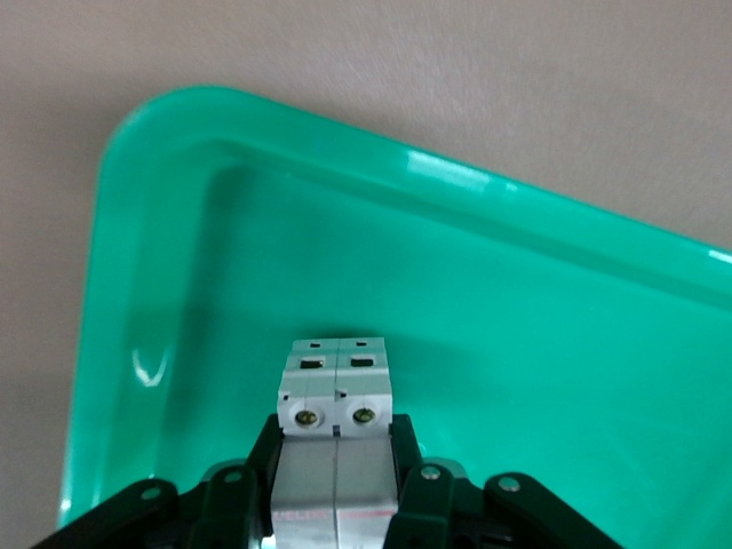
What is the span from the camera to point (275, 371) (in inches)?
7.24

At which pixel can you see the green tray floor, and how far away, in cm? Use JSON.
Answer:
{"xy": [515, 319], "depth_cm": 18.1}

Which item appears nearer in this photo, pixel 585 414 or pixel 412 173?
pixel 412 173

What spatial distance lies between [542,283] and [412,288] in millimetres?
52

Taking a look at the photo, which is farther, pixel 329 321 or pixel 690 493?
pixel 690 493

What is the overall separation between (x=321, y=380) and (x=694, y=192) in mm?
157

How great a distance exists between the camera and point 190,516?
107 mm

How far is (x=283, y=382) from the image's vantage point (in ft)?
0.48

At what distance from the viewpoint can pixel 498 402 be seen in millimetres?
194

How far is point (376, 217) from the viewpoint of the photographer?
0.16 meters

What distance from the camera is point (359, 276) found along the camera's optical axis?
171mm

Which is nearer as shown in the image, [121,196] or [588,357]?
[121,196]

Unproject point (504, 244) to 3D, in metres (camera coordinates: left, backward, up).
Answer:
(-0.052, -0.169, 0.012)

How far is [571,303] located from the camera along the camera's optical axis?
0.588 feet

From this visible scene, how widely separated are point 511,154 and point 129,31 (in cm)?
13.4

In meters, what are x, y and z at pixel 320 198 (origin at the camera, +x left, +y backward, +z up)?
(0.017, -0.160, 0.028)

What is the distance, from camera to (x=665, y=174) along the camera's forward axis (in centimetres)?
16.5

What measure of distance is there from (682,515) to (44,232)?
1.046ft

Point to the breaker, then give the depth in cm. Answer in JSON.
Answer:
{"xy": [339, 400], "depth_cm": 13.9}
